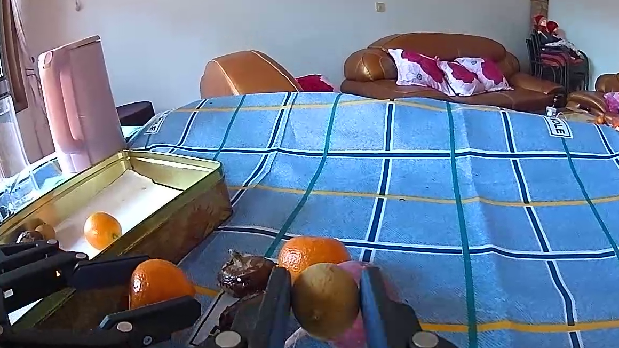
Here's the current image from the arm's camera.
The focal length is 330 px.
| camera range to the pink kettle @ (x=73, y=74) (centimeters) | 37.4 |
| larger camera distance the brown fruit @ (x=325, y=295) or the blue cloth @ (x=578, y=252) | blue cloth |
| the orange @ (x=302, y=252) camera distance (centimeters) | 20.4 |
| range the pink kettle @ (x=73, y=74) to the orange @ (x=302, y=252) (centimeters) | 46.4 |
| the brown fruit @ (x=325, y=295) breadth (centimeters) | 2.5 |
